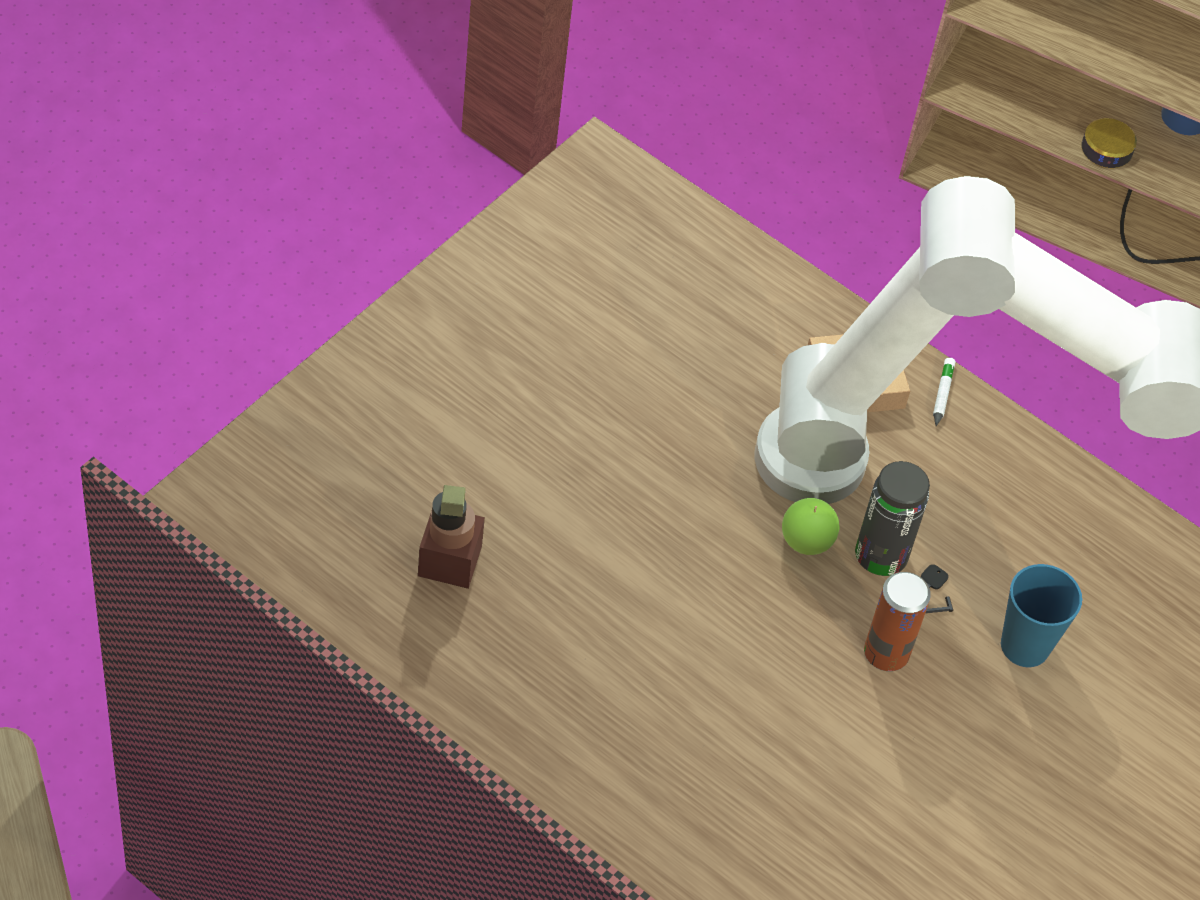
distance between the can at column 897, row 621 and the block at column 453, row 500 ... 0.51 m
the spot at pixel column 858, row 287 observed depth ... 4.55 m
spatial distance the marker at column 943, row 390 to the spot at pixel column 902, row 483 ... 0.29 m
distance camera to the spot at pixel column 1071, row 276 ... 2.92 m
the block at column 453, row 500 distance to camera ... 3.04 m
depth of the spot at pixel column 238, row 833 ... 3.43 m
